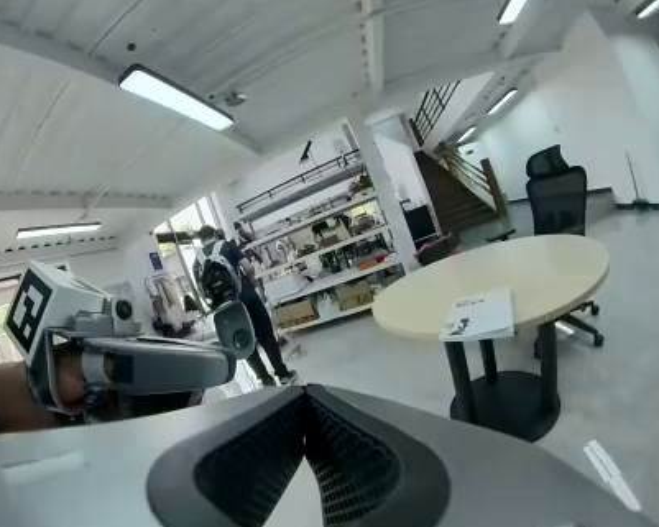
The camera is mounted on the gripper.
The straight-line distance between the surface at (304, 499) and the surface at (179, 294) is 5.37 m.
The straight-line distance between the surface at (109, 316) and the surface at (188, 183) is 4.41 m.
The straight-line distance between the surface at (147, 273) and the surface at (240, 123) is 4.08 m.
